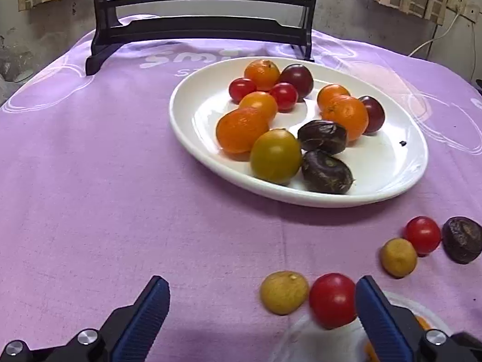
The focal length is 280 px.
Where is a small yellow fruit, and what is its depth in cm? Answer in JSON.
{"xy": [284, 291], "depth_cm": 14.9}
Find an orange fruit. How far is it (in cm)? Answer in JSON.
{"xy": [238, 130], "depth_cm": 20.5}
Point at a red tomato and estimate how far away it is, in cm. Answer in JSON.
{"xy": [332, 291], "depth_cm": 14.9}
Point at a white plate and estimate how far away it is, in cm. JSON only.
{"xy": [385, 169], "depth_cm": 24.8}
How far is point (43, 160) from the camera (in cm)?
21.1
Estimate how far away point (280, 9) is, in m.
0.849
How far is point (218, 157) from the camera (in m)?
0.224
